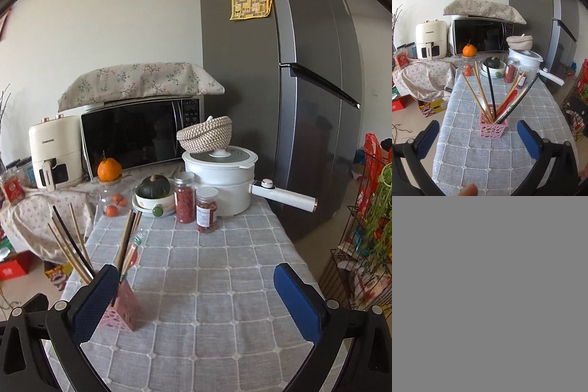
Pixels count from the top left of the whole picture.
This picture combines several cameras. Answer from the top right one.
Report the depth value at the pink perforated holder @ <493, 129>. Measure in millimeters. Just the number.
252

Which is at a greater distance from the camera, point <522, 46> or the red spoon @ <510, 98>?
point <522, 46>

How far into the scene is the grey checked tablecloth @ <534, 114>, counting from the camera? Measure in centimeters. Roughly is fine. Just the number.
39

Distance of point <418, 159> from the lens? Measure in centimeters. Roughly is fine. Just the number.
4

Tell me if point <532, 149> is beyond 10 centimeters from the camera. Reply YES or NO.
NO

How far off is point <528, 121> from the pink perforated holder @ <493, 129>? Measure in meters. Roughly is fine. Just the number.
0.19

